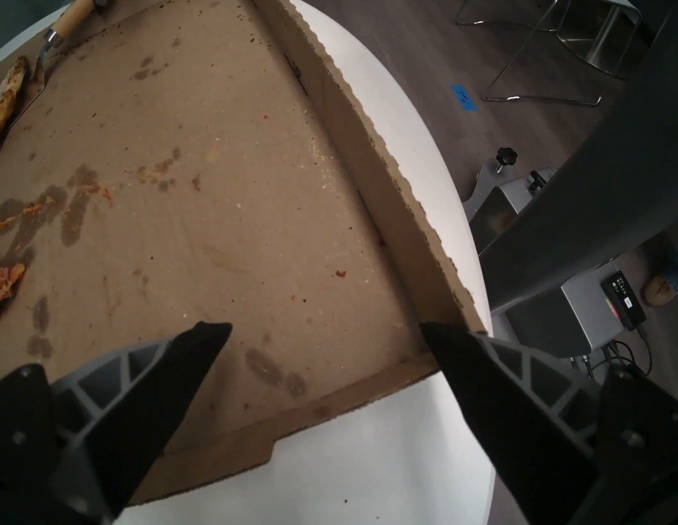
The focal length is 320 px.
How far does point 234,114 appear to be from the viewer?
204mm

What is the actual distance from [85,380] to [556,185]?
1.126ft

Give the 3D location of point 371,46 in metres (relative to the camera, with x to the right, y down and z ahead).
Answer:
(0.154, -0.970, 1.301)

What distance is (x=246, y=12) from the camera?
0.810 feet

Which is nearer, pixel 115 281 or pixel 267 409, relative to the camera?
pixel 267 409

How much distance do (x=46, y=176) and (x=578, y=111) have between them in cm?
164.1

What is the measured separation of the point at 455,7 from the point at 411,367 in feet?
6.334

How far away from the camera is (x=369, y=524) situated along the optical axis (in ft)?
0.412

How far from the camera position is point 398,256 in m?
0.153

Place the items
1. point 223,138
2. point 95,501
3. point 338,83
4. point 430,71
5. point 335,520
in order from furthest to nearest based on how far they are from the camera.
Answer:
1. point 430,71
2. point 223,138
3. point 338,83
4. point 335,520
5. point 95,501

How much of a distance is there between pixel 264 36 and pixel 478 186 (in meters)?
0.892

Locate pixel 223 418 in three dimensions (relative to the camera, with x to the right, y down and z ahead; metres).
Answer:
(-0.054, 0.075, 0.143)

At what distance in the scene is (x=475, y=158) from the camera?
1073 millimetres

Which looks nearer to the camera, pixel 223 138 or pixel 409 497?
pixel 409 497

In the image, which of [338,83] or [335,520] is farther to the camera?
[338,83]

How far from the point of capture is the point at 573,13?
1407mm

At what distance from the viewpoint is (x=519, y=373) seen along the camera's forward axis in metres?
0.076

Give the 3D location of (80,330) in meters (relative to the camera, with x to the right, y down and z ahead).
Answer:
(-0.150, 0.041, 0.160)

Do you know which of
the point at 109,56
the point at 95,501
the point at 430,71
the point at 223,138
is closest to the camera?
the point at 95,501

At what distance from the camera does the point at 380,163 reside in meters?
0.136

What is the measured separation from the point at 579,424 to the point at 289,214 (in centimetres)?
15.4

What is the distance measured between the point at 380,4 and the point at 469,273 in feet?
6.001

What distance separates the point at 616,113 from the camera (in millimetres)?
182
